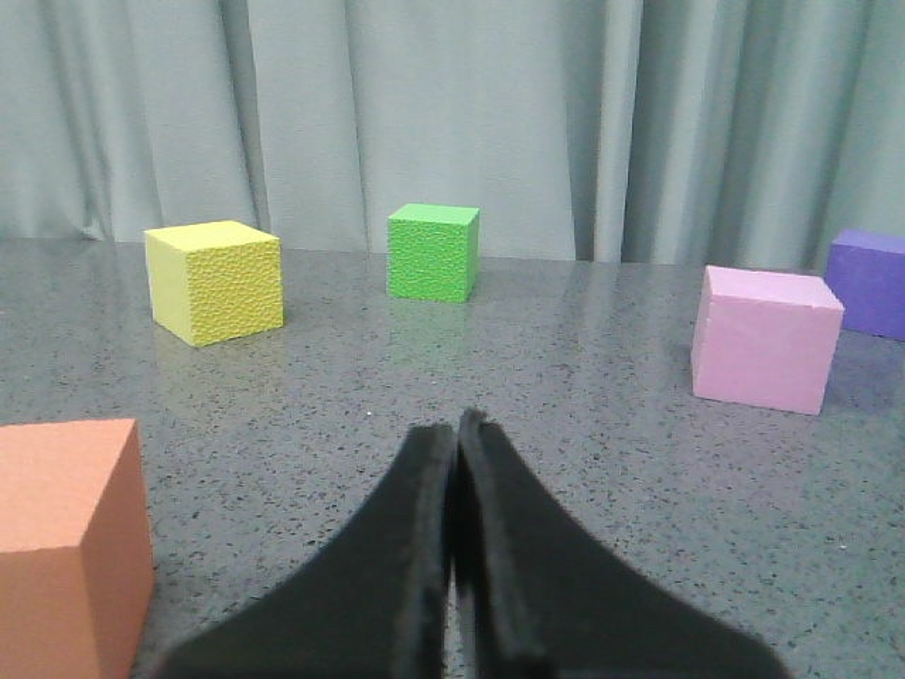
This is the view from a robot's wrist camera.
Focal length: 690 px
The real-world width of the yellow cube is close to 8.4 centimetres.
